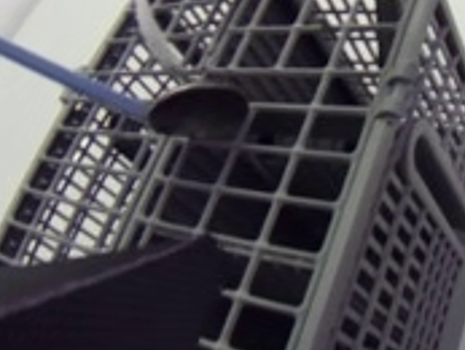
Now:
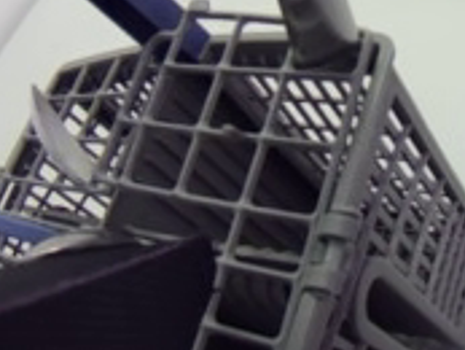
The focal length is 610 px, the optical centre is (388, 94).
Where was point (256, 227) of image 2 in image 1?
[328, 87]
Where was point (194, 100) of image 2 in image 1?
[272, 2]
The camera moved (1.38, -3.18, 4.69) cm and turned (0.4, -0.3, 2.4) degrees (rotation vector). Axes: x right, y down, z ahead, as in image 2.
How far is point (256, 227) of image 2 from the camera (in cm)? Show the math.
In image 1: (328, 87)
Lens distortion: small
Without the rotation = (328, 87) rotated by (-0.4, 0.3, -2.4) degrees = (331, 94)
Shift in y = 94 − 227 = -133 px
Pixels from centre = 94 − 94 = 0 px
Depth = (focal length × move down − pixels from centre × move ahead) ÷ shift = (610 × (-3.18) − 0 × 4.69) ÷ (-133) = (-1939.8 − 0) ÷ (-133) = -1939.8 ÷ (-133) = 14.6 cm
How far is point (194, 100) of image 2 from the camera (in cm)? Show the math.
In image 1: (272, 2)
Lens distortion: too large to triangulate
Estimated depth ≈ 16.9 cm
